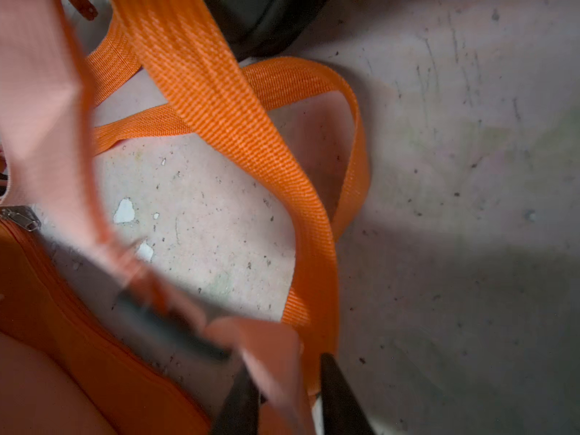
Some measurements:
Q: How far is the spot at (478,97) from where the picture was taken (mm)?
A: Depth: 115 millimetres.
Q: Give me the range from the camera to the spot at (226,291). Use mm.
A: Looks like 143 millimetres.
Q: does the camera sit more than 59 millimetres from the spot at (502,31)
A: yes
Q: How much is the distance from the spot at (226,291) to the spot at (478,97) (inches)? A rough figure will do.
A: It comes to 6 inches.
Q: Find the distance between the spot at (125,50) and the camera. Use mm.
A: The depth is 176 millimetres.
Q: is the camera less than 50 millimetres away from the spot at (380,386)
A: no
